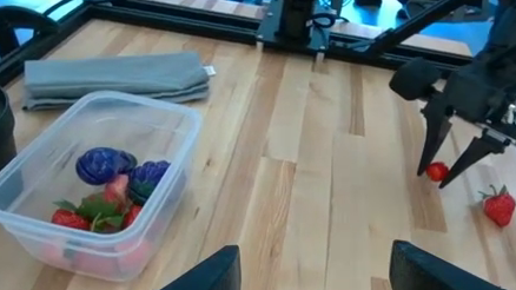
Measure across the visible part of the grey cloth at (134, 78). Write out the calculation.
True span ≈ 23.0 cm
Edge pixels: (25, 85), (207, 75)
Span in the image = √((207 - 25)² + (85 - 75)²) = 182 px
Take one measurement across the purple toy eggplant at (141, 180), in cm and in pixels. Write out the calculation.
True span ≈ 4.0 cm
Edge pixels: (131, 197), (154, 162)
Span in the image = √((154 - 131)² + (197 - 162)²) = 42 px
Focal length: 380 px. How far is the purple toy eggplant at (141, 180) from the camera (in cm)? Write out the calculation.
Distance from the camera = focal length · true span / span in the image = 380 · 4.0 / 42 = 36.2 cm
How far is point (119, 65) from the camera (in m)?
0.55
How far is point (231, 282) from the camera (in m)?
0.09
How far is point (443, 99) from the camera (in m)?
0.38
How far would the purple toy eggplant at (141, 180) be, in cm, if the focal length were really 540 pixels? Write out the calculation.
Distance from the camera = focal length · true span / span in the image = 540 · 4.0 / 42 = 51.4 cm
